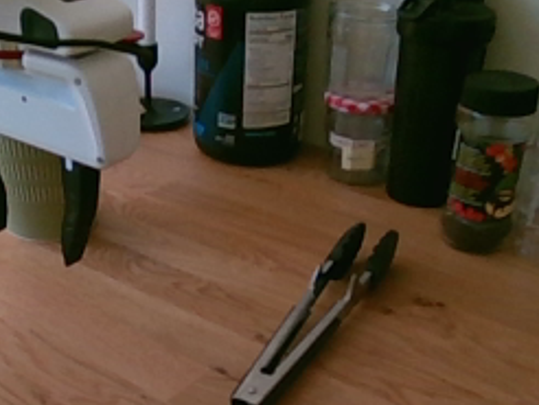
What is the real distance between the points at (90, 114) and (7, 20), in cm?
8.0
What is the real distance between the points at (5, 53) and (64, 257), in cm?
16.0
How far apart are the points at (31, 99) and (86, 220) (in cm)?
10.2
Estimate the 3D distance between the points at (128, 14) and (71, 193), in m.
0.135
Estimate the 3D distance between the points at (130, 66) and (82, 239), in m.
0.148
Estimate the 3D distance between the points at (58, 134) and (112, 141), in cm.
4.8
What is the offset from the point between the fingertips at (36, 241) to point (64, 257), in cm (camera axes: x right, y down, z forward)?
2.8, 1.4, -3.2
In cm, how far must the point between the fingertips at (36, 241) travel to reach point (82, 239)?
5.3
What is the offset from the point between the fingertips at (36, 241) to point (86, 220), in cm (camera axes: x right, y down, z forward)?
4.6, -1.4, -4.1
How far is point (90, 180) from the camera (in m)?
0.637
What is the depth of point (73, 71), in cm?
55.6
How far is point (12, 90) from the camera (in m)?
0.612
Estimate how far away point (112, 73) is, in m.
0.566
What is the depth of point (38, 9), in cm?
54.5
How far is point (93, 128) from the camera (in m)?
0.575
